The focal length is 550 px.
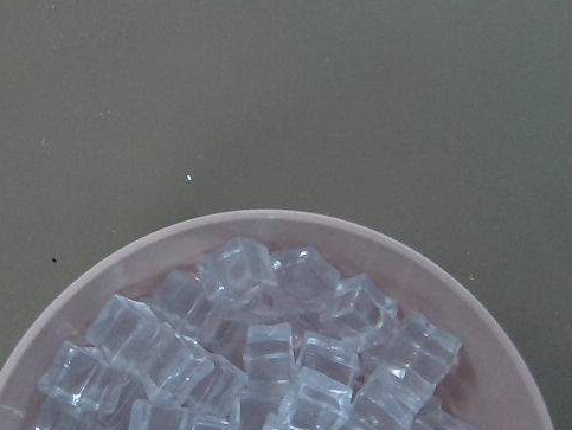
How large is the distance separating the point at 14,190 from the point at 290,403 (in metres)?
0.179

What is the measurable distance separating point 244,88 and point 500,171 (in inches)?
5.88

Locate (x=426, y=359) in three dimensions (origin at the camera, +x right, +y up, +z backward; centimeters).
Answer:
(5.6, -5.7, -22.4)

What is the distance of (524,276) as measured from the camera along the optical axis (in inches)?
12.04

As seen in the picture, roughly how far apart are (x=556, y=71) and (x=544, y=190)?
71mm

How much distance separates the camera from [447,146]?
312mm

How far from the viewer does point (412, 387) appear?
0.224 meters

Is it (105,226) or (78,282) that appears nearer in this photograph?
(78,282)

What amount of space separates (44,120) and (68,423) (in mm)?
160

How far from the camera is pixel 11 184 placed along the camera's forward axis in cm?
28.3

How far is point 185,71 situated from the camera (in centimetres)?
30.2

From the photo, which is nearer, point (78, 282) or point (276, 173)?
point (78, 282)

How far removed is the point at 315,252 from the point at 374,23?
16.0cm

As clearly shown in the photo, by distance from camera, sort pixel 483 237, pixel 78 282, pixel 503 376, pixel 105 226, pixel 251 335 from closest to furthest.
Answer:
1. pixel 78 282
2. pixel 503 376
3. pixel 251 335
4. pixel 105 226
5. pixel 483 237

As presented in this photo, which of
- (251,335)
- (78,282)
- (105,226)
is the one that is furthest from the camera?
(105,226)

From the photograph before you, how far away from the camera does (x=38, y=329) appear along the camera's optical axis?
18.4 cm

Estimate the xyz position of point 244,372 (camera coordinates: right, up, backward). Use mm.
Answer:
(-18, -68, -239)

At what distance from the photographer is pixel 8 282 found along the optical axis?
276mm

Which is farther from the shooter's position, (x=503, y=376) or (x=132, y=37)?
(x=132, y=37)

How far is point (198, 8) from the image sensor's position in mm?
308

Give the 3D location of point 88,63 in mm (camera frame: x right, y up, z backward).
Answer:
(-109, 84, -296)

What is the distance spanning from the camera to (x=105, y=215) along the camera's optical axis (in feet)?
0.938
